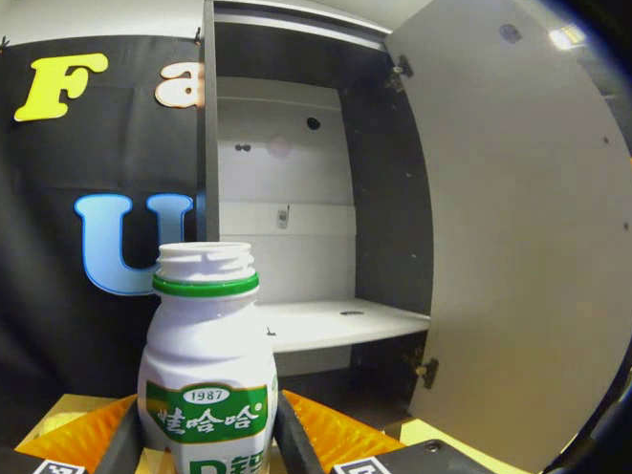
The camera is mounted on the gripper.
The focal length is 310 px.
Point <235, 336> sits 95 mm from the camera.
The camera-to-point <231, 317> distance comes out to 98 mm.
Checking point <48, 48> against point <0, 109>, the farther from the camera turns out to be point <48, 48>.
